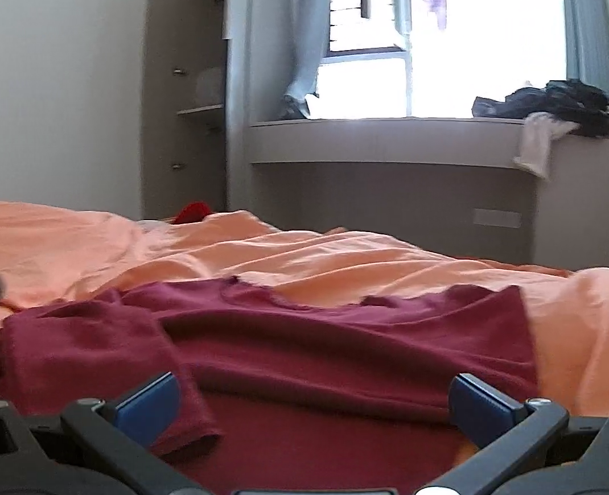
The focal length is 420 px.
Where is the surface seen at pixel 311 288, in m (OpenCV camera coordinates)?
(0.008, 0.048, 0.493)

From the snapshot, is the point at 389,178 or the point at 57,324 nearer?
the point at 57,324

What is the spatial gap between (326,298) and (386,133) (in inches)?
57.03

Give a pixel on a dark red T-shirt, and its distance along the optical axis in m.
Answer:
(344, 351), 0.233 m

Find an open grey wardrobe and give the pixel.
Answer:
(190, 97)

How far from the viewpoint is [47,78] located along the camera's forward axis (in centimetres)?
156.7

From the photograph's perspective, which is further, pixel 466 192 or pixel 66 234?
pixel 466 192

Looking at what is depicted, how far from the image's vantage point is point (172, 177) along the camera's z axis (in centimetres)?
233.0

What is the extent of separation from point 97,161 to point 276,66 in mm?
1092

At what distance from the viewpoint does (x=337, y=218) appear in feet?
8.167

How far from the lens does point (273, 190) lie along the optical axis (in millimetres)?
2300

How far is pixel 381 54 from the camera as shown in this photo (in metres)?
2.325

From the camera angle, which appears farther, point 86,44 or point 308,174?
point 308,174

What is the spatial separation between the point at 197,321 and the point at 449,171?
2119 millimetres

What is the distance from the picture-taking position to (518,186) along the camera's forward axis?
6.529ft

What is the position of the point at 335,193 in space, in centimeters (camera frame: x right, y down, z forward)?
(18.0, -31.5, 246.1)

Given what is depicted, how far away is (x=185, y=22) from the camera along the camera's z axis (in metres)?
2.223

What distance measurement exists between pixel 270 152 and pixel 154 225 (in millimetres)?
1011

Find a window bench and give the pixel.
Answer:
[423, 131]

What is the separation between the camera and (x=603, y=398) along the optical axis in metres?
0.201
